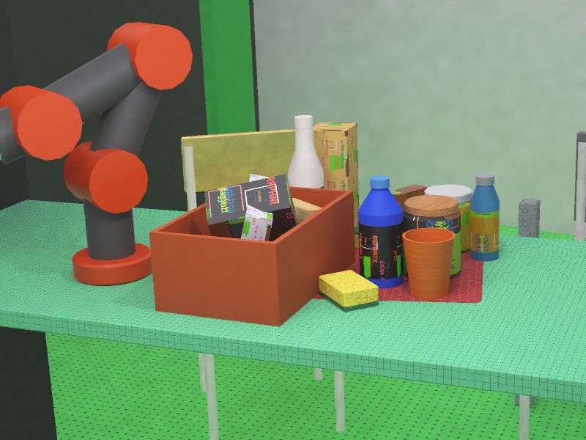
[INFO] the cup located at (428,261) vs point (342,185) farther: point (342,185)
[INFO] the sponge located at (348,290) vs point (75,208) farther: point (75,208)
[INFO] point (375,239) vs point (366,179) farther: point (366,179)
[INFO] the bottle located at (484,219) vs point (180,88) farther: point (180,88)
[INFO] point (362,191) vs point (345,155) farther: point (362,191)
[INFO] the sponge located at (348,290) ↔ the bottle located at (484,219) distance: 0.31 meters
